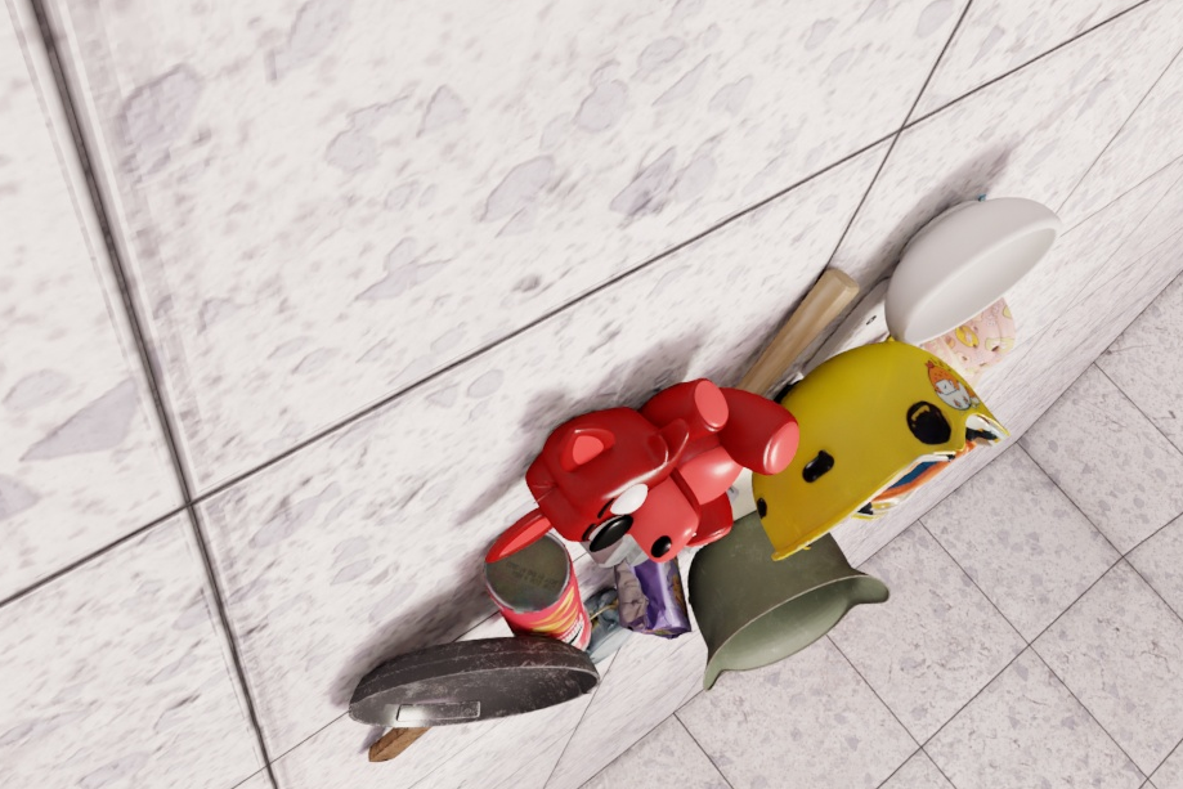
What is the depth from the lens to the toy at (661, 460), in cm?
84.1
